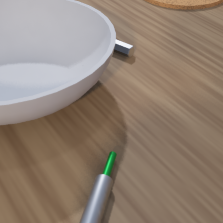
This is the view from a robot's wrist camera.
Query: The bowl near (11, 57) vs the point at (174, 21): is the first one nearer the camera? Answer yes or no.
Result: yes
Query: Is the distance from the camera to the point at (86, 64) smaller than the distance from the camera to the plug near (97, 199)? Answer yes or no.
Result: no
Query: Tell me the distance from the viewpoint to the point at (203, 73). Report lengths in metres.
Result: approximately 0.240 metres
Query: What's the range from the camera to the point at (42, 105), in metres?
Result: approximately 0.169 metres
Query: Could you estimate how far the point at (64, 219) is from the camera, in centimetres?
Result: approximately 15.5 centimetres
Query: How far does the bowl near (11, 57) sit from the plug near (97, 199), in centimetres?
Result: approximately 14.3 centimetres
